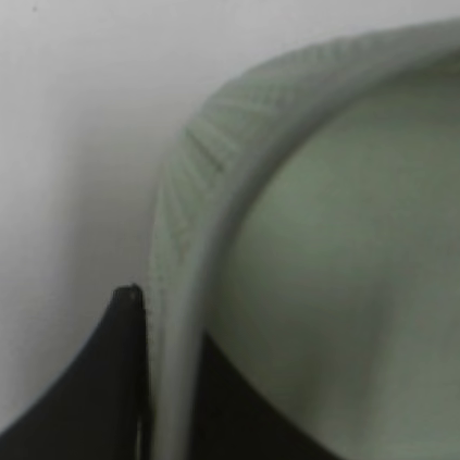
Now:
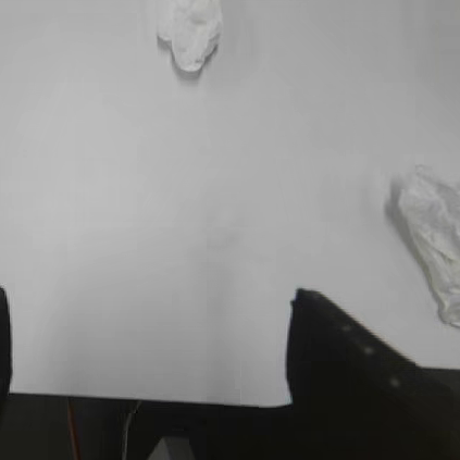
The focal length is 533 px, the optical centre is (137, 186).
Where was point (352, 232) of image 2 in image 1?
out of view
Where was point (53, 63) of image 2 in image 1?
out of view
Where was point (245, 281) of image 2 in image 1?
out of view
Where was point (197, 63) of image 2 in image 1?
out of view
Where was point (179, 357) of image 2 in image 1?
out of view
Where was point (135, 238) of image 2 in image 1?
out of view
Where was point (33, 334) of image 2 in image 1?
out of view
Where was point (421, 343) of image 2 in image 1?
out of view
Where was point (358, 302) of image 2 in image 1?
out of view
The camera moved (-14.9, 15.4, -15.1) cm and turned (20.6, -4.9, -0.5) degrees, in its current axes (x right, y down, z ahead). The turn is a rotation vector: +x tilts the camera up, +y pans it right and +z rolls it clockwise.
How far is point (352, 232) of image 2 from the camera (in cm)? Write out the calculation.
Match in image 1: out of view, so can't triangulate
Depth ~ 29.5 cm
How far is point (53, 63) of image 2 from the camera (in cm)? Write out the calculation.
Match in image 1: out of view, so can't triangulate
Depth ~ 30.2 cm
